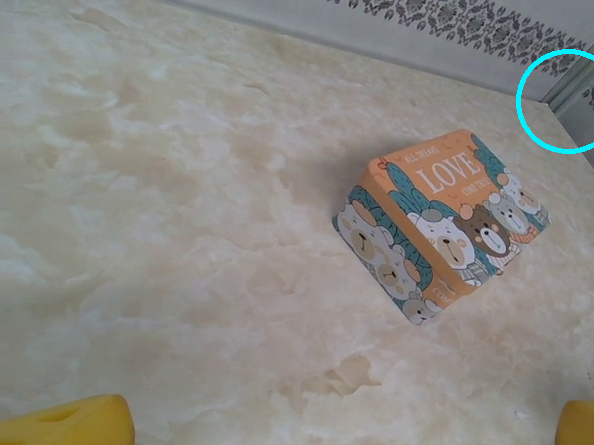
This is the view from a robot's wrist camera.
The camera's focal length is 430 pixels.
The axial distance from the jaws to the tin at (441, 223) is 24.4 centimetres.
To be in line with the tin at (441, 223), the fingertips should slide 7.5 centimetres right.
